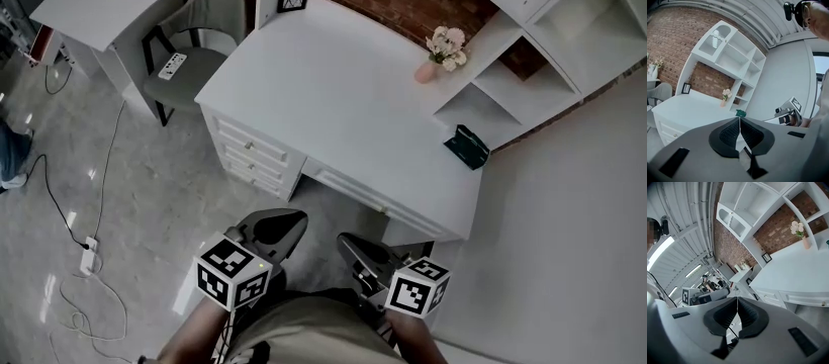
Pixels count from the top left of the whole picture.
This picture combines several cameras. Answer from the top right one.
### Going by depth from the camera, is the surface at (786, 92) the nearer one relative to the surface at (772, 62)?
yes

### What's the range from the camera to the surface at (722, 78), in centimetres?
approx. 92.0 centimeters

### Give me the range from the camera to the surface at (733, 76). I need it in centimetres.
approx. 82.4 centimeters

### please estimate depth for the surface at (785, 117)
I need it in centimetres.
approx. 11.9 centimeters

